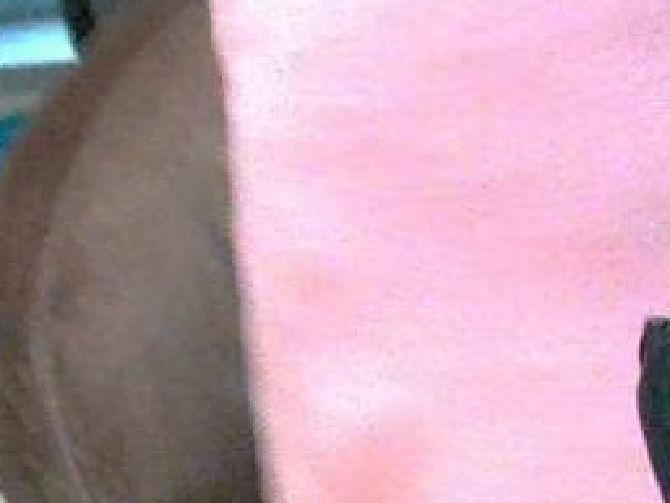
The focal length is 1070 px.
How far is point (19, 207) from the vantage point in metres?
0.660

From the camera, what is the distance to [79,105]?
2.270 ft

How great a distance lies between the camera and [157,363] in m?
0.666

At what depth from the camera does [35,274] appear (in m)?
0.644

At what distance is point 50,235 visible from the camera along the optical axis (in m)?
0.651

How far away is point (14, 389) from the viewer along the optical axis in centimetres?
64.0

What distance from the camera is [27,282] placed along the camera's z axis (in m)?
0.643

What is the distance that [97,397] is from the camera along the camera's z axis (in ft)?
2.129

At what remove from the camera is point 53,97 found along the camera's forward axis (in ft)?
2.317
